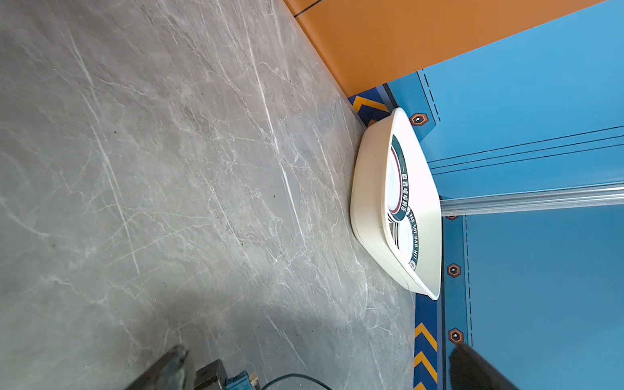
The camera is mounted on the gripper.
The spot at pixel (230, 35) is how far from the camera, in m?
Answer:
0.351 m
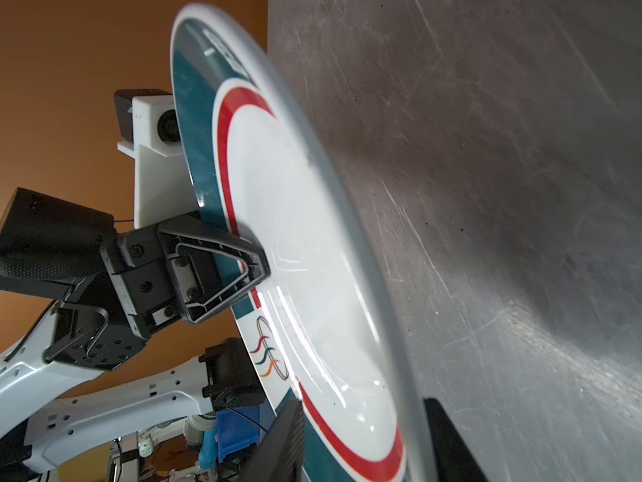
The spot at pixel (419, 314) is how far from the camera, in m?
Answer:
0.274 m
